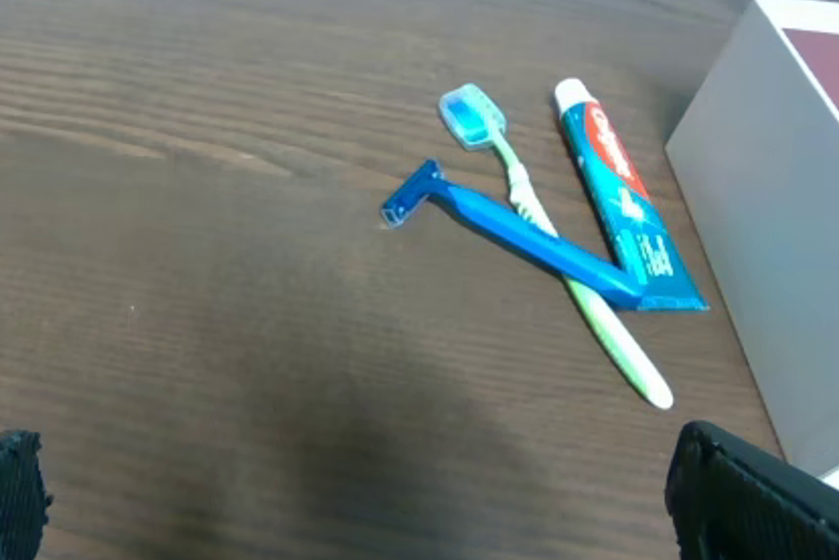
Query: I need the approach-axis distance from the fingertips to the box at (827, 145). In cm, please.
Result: 15.5
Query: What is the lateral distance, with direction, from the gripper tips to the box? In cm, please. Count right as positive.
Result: 17.5
